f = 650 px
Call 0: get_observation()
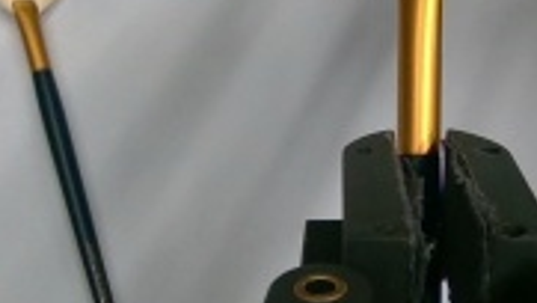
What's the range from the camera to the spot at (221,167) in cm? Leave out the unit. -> 24.3
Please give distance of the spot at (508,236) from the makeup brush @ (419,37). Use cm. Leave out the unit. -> 3.1
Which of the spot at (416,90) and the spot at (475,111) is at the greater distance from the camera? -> spot at (475,111)
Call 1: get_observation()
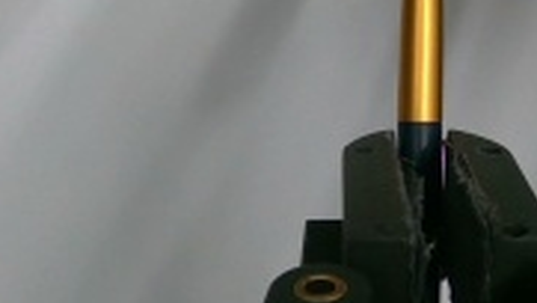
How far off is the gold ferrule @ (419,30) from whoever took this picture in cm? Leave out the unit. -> 9.4
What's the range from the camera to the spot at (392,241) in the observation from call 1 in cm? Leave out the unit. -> 7.5
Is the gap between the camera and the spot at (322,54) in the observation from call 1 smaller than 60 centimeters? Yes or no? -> Yes.
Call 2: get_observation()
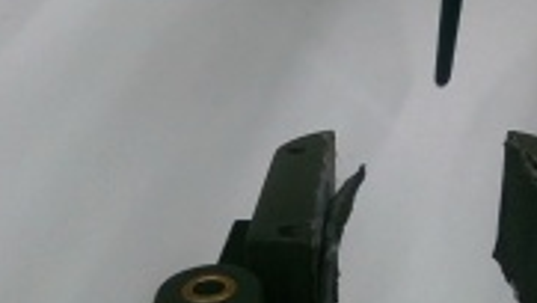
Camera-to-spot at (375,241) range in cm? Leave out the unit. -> 21.3
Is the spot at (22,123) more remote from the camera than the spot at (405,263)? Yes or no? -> Yes.
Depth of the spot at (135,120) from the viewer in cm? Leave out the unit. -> 24.2
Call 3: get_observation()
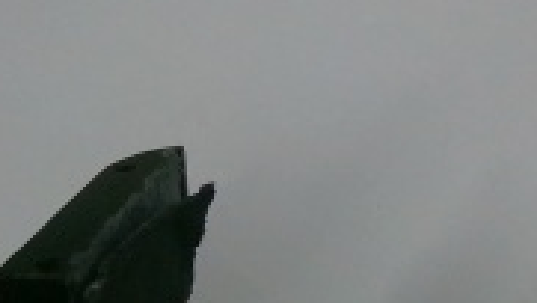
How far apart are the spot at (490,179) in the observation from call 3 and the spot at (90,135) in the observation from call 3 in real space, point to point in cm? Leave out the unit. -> 13.7
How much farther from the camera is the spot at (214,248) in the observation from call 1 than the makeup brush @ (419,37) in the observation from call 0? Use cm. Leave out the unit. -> 13.4
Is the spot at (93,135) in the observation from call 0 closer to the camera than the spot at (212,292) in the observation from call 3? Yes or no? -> No.
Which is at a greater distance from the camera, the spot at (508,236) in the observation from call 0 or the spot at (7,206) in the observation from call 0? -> spot at (7,206) in the observation from call 0
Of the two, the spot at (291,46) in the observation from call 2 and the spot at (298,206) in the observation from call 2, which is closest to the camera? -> spot at (298,206) in the observation from call 2
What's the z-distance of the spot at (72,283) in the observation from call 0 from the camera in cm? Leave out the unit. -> 22.2
